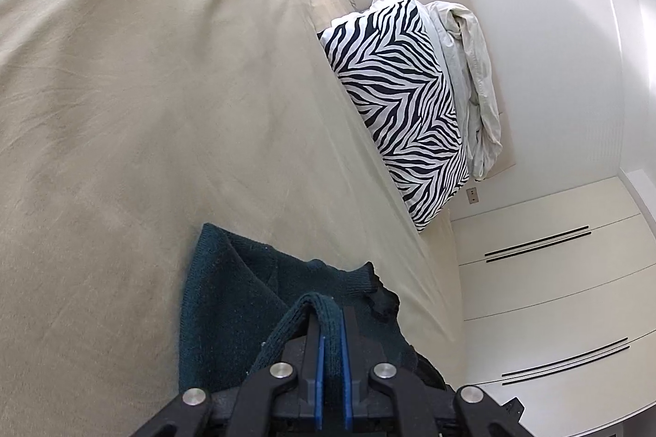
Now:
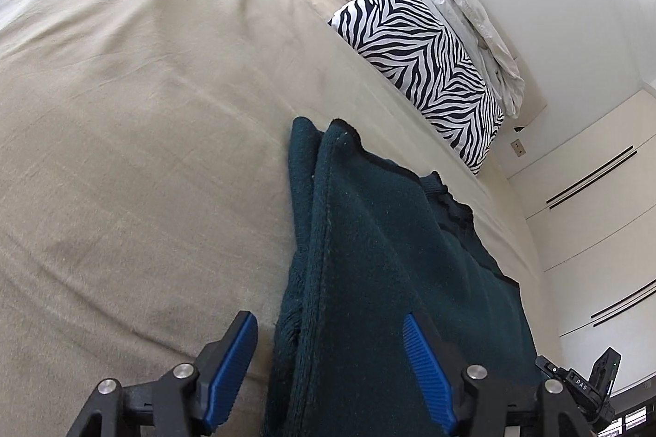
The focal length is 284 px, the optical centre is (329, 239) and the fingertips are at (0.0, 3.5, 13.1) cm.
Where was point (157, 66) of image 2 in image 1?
[34, 140]
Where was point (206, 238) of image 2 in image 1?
[87, 420]
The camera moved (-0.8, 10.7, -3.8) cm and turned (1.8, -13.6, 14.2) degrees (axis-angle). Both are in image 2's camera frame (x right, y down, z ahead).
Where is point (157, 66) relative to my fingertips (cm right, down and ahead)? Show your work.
In image 1: (34, 140)
Lens distortion: too large to triangulate
Depth by eye ≈ 14.2 cm
Right of the camera ≈ -11.9 cm
Down from the camera ≈ -11.9 cm
Offset = (right, down, depth) - fingertips = (-11.9, -11.9, 14.2) - (0.0, 3.5, 13.1) = (-11.9, -15.4, 1.1) cm
Between the fingers? no
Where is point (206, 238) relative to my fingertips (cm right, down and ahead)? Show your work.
In image 1: (87, 420)
Lens distortion: too large to triangulate
Depth by eye ≈ 12.6 cm
Right of the camera ≈ -5.8 cm
Down from the camera ≈ 0.0 cm
Offset = (right, down, depth) - fingertips = (-5.8, 0.0, 12.6) - (0.0, 3.5, 13.1) = (-5.8, -3.5, -0.5) cm
Between the fingers? no
